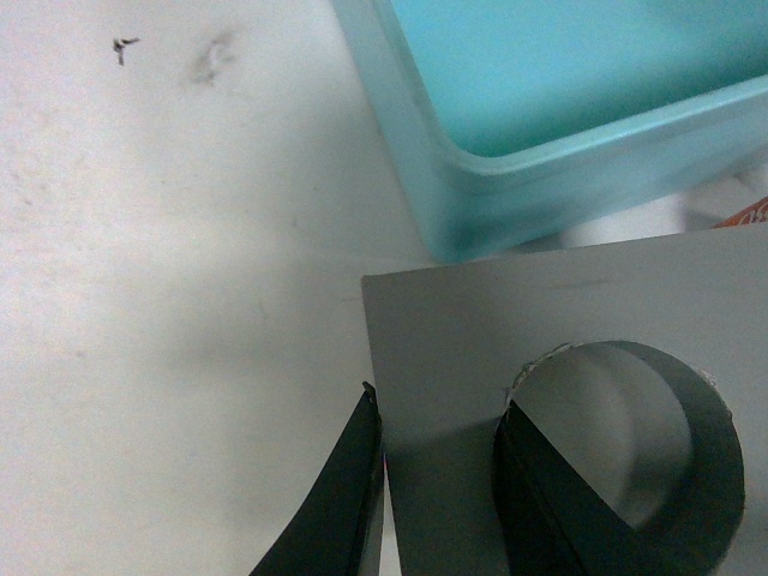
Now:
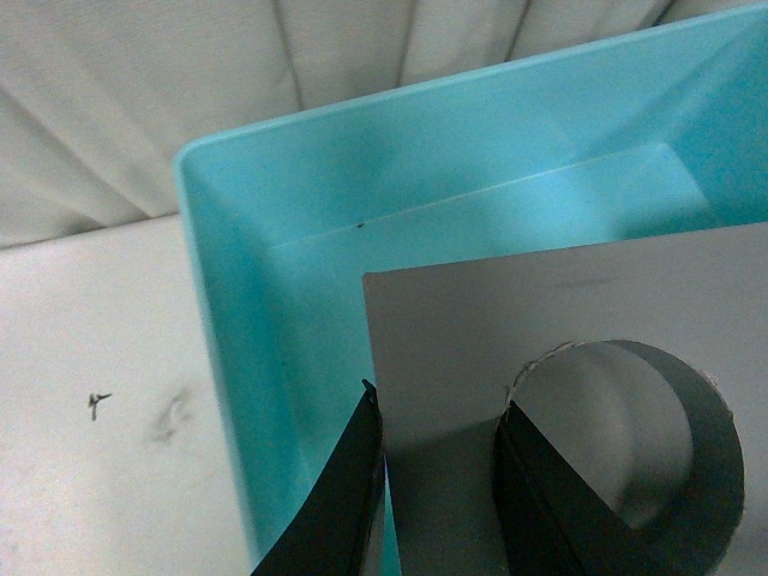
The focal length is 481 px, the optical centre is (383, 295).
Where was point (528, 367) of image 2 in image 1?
on the gripper
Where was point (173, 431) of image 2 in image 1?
[214, 73]
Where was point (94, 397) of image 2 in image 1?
[119, 42]
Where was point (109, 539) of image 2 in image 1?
[149, 177]
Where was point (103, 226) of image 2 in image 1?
out of view
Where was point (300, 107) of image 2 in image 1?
out of view
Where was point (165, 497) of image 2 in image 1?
[209, 136]
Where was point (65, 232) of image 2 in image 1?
out of view
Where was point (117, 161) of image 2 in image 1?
out of view
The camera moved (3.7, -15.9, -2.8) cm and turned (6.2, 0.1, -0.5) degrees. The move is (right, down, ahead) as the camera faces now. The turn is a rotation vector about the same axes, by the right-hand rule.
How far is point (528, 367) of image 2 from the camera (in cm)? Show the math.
Match in image 1: it moves with the camera, so can't triangulate
Depth by eye ≈ 9.0 cm
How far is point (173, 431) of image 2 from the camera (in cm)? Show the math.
Match in image 1: (214, 73)
Lens distortion: small
Without the rotation = (214, 73) rotated by (-6.2, -0.1, 0.5) degrees = (222, 132)
Disparity in y = 132 - 431 = -299 px
Pixels from centre = 132 - 295 = -163 px
Depth = (focal length · move down - pixels from centre · move ahead) / disparity = (481 · (-15.9) - (-163) · (-2.8)) / (-299) = (-7647.9 - 456.4) / (-299) = -8104.3 / (-299) = 27.1 cm
